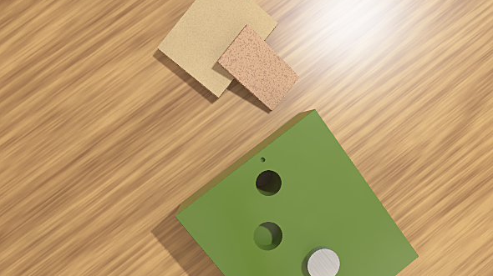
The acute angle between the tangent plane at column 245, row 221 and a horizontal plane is 0 degrees.
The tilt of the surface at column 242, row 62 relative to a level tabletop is 15 degrees.
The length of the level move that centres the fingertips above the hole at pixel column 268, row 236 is 2.3 cm.
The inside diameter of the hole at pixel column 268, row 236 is 2.8 cm.
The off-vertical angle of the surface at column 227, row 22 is 90 degrees.
